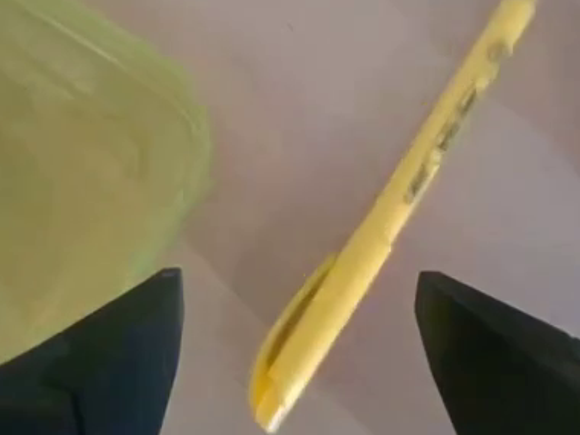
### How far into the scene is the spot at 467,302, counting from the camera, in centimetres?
I'd say 8.6 centimetres.

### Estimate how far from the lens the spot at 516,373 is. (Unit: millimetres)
Close to 73 millimetres.

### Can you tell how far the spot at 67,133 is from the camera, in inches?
Approximately 6.1 inches.

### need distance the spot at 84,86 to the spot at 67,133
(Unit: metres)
Somewhere around 0.016 metres.

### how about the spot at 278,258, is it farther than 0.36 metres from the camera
Nope.

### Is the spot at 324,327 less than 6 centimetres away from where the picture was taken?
Nope.

